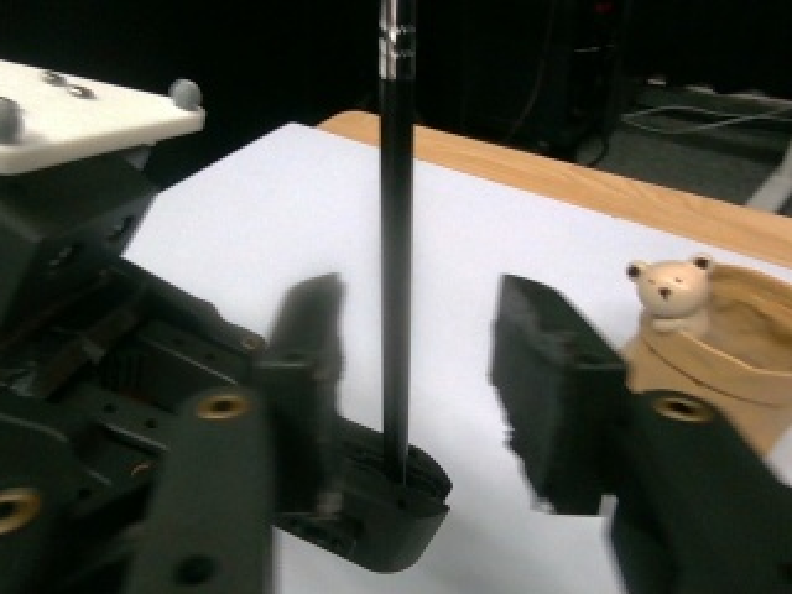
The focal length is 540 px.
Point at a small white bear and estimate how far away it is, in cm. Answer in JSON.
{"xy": [669, 280], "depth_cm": 23.1}
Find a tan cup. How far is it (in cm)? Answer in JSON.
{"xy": [768, 352], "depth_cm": 26.6}
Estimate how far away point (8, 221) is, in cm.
11.5
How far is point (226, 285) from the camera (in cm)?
43.0
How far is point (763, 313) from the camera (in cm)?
26.2
